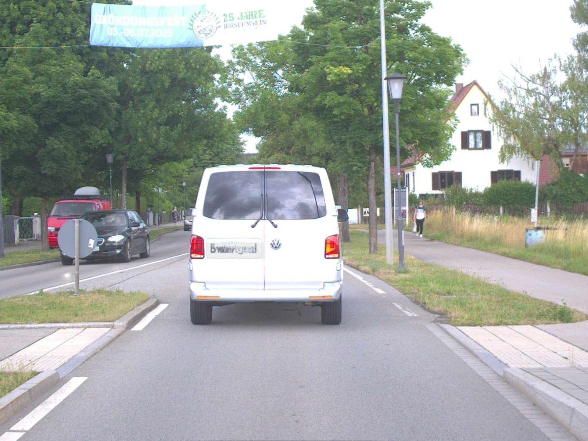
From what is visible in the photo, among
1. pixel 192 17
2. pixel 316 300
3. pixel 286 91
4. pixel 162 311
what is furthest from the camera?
pixel 286 91

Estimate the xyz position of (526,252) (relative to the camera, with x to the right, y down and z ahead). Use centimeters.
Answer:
(661, 91, 3589)

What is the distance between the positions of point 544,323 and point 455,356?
297cm

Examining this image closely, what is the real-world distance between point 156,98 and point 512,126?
2851 centimetres

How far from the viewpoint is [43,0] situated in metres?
54.9

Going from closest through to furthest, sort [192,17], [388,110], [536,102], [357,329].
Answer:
[357,329] → [192,17] → [388,110] → [536,102]

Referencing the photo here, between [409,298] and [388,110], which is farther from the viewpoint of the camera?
[388,110]

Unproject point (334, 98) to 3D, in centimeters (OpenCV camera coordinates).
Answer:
(108, -320, 3317)

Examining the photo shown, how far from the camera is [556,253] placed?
33.3m

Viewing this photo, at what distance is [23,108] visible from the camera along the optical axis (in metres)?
34.1

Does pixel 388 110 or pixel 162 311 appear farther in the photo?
pixel 388 110

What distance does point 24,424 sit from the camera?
28.1 feet

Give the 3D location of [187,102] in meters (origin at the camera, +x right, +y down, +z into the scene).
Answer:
(-4.95, -5.45, 58.54)

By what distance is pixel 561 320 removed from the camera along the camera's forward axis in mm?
15410

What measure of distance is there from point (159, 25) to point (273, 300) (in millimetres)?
16589

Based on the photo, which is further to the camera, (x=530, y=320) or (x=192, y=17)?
(x=192, y=17)

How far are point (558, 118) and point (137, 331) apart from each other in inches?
2559

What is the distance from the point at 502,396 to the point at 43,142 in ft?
99.5

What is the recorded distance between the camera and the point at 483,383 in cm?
1064

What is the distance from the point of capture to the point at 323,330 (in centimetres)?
1503

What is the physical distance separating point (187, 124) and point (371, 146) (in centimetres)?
2711

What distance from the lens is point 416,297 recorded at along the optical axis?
20268 millimetres

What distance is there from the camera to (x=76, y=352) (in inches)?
498
